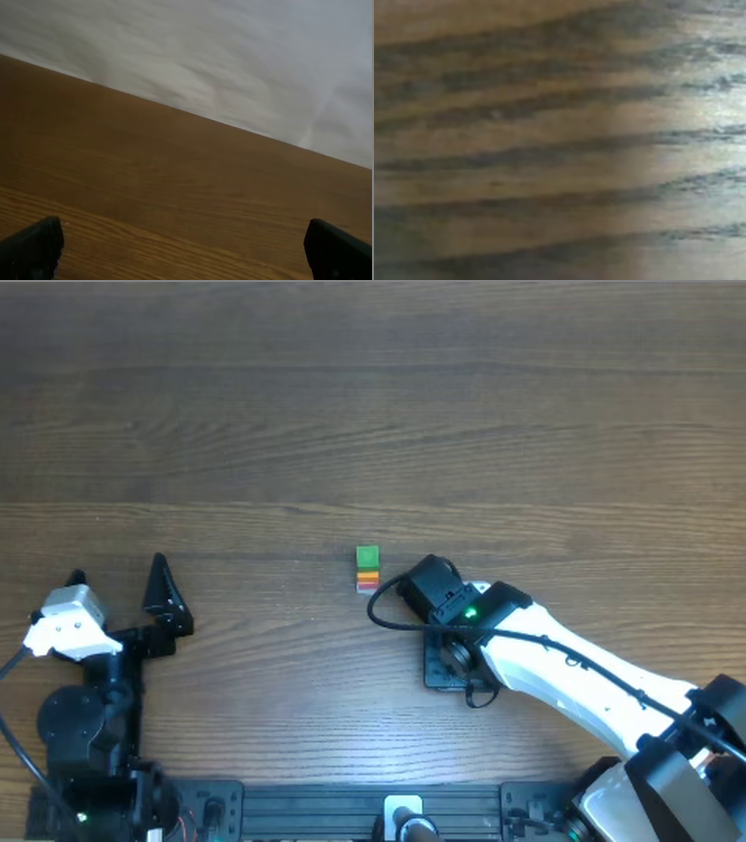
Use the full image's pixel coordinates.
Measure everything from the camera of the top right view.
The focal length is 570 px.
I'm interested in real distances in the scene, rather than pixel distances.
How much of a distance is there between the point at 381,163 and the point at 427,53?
0.018 metres

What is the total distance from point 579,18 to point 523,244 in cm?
3.5

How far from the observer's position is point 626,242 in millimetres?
89

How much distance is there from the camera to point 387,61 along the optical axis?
0.077 m

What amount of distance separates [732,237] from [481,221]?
39 mm

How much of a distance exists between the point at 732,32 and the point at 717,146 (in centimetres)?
1.6

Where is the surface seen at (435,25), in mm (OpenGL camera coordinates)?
(-16, 15, -76)

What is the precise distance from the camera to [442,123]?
81 millimetres

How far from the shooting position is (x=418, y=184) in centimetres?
8.4

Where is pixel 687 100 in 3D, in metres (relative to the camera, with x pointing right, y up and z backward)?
(0.018, 0.005, -0.081)

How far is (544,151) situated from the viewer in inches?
3.28

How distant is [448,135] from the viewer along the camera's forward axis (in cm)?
8.2

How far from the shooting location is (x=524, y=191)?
85 millimetres

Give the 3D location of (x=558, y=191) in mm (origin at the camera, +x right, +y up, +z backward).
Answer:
(0, -8, -86)

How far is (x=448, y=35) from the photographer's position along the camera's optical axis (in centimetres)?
7.7

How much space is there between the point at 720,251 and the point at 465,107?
4.6 cm

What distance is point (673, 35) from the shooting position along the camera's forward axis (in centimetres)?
7.8
